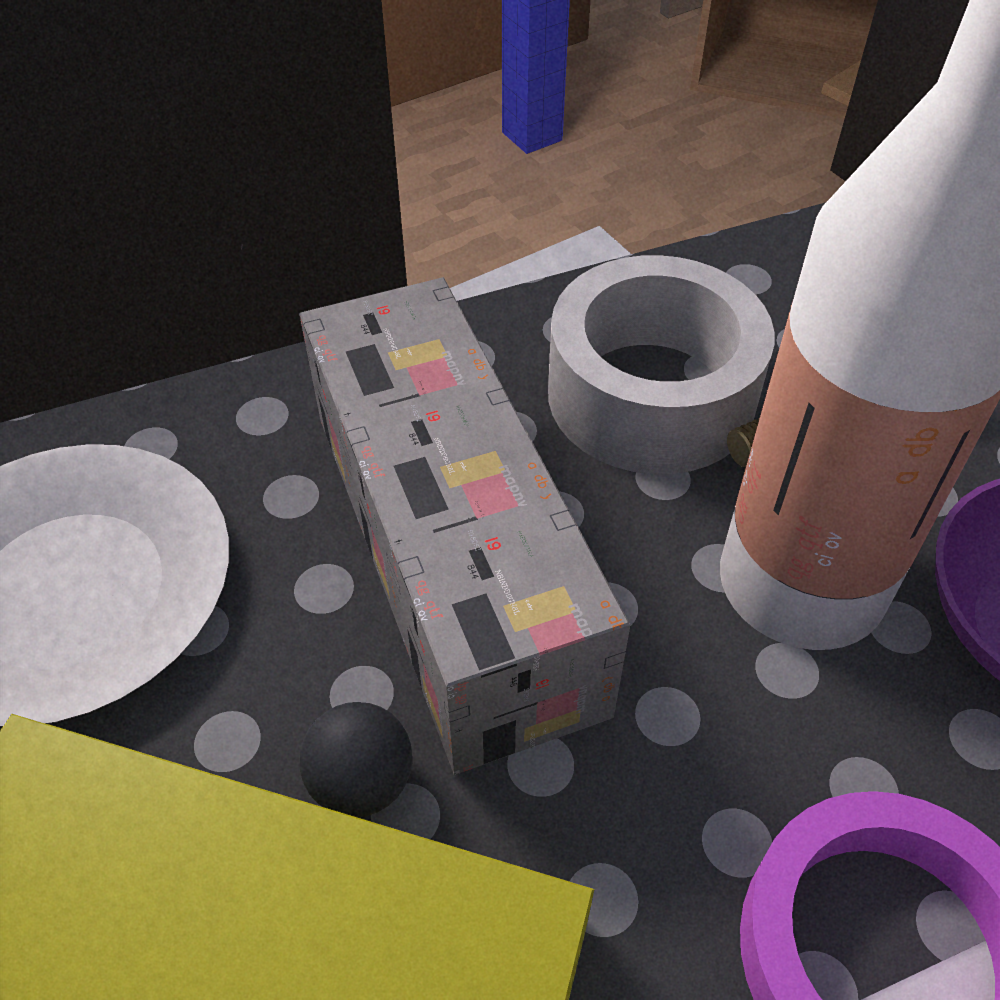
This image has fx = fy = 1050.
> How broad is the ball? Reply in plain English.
The estimated width of the ball is 1.6 inches.
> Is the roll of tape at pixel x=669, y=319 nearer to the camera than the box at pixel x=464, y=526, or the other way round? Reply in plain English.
Of the box at pixel x=464, y=526 and the roll of tape at pixel x=669, y=319, the one in front from the camera's view is the box.
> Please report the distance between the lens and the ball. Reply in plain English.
The depth at the ball is 15.0 inches.
